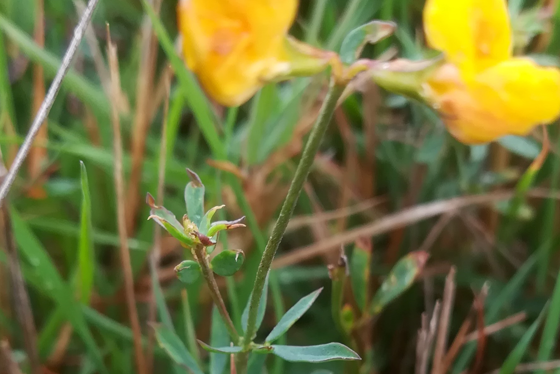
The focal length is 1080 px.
Side to side, the width of the flower stalk near x=289, y=206 is about 1 mm.
From where the picture was taken, the flower stalk near x=289, y=206 is about 86 mm away.
Looking through the camera, the dry grass stem near x=122, y=220 is about 121 mm away.
Going straight from the yellow flower near x=233, y=10 to the dry grass stem near x=122, y=220 covers 37 mm.
